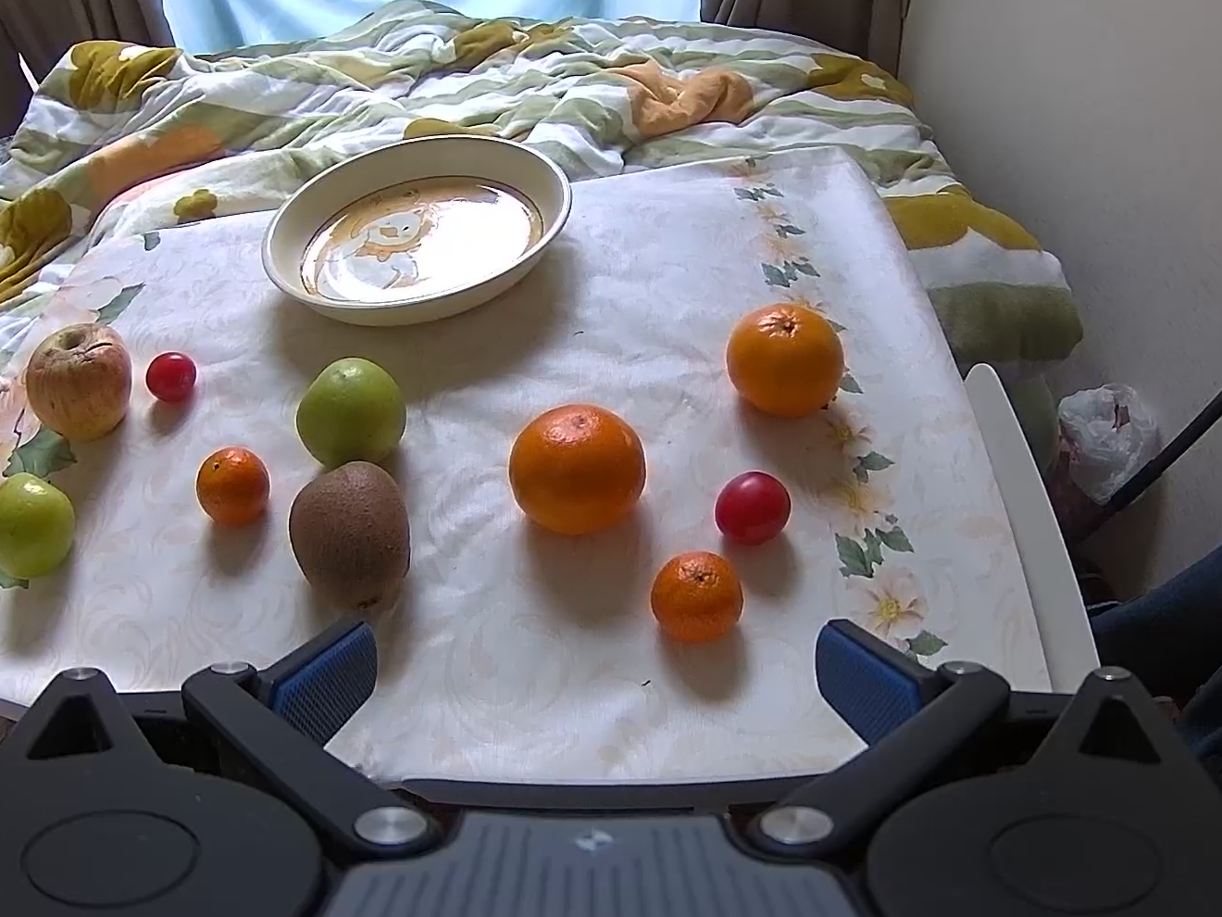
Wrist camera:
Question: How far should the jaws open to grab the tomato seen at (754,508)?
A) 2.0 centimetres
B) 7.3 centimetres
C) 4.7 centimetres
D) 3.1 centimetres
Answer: D

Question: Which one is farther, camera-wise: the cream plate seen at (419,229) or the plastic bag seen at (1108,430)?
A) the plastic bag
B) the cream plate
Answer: A

